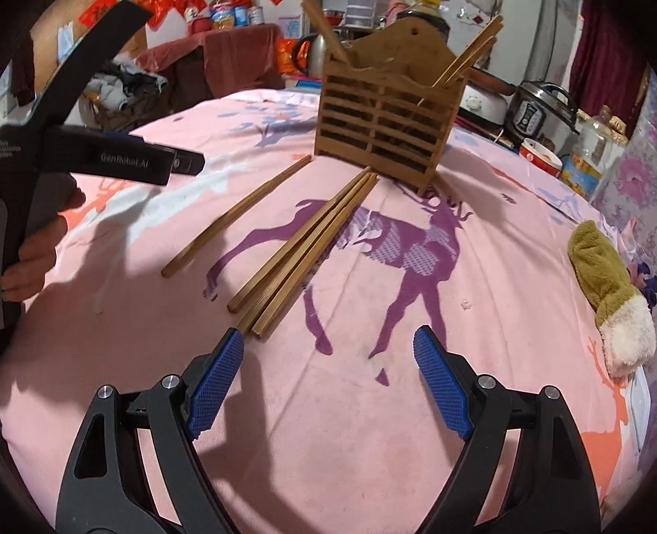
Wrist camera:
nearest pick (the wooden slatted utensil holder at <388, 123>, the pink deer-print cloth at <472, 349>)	The pink deer-print cloth.
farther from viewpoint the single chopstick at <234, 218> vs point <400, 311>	The single chopstick at <234, 218>.
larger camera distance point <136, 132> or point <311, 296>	Point <136, 132>.
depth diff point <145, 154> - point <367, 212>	-11.5 cm.
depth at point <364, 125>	23.6 cm.
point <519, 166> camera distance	37.8 cm.
